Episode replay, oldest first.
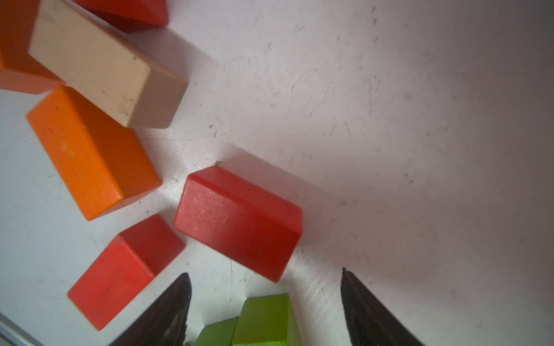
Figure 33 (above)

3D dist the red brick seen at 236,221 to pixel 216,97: 6.6 cm
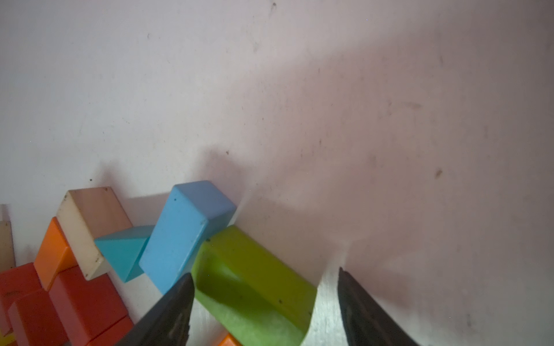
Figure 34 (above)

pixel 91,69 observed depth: 17.6 cm
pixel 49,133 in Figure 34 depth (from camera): 21.0 cm
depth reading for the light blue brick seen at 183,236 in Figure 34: 10.5 cm
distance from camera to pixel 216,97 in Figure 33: 11.1 cm
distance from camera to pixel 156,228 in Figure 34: 11.4 cm
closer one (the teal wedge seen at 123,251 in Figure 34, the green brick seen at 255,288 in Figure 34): the green brick
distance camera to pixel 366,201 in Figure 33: 11.0 cm
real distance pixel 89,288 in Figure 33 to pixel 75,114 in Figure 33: 9.3 cm
